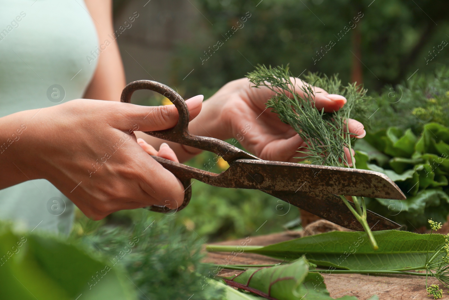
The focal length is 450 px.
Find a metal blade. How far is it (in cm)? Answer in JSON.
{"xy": [307, 179], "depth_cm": 34.6}
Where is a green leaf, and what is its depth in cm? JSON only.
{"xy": [354, 250], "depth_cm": 39.3}
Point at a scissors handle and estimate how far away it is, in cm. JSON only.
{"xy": [183, 123], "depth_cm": 39.8}
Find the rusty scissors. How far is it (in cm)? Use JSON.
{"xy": [273, 174], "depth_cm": 36.0}
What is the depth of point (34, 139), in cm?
37.5
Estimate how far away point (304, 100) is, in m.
0.411
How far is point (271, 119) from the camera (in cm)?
48.5
